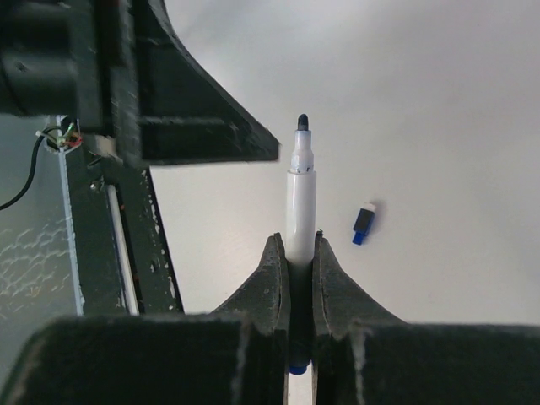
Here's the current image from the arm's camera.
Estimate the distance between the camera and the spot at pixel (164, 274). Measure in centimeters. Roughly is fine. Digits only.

41

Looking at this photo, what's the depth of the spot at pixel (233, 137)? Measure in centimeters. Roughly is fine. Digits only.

21

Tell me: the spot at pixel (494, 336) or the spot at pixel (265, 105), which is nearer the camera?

spot at pixel (494, 336)

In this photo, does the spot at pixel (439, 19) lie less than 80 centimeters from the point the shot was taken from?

yes

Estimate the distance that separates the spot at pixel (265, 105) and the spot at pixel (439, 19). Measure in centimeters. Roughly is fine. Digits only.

21

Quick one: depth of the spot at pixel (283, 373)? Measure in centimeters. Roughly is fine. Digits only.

5

